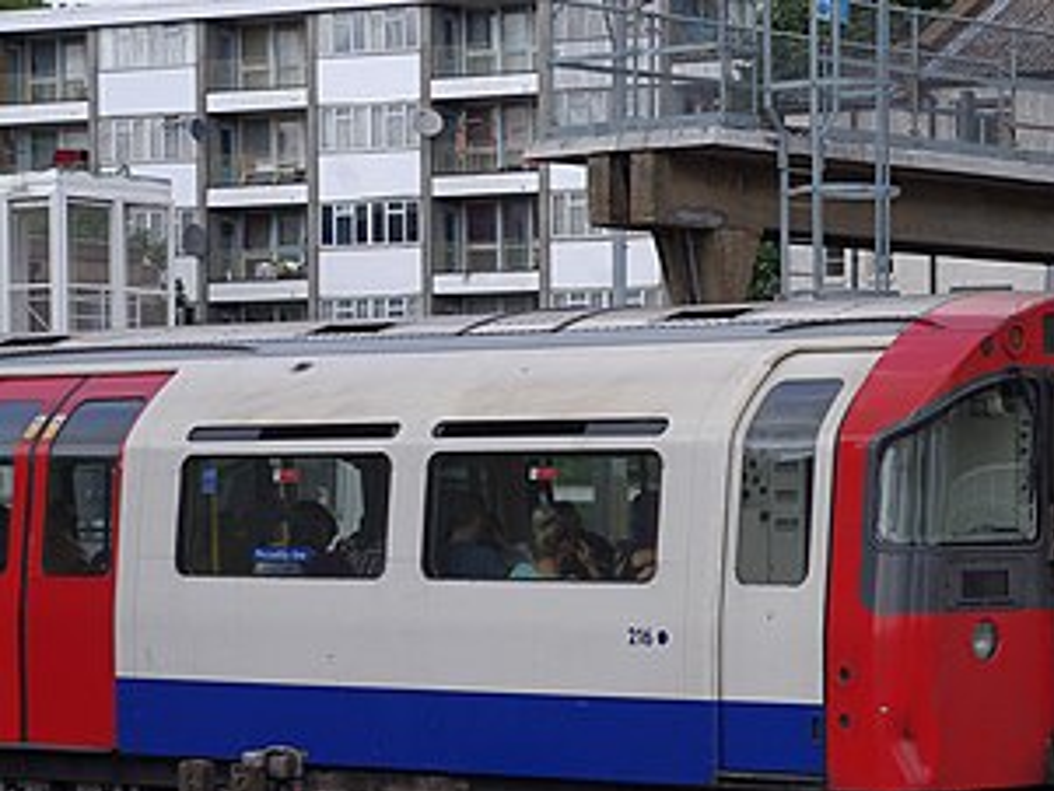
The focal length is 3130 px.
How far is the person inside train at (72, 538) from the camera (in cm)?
1646.9
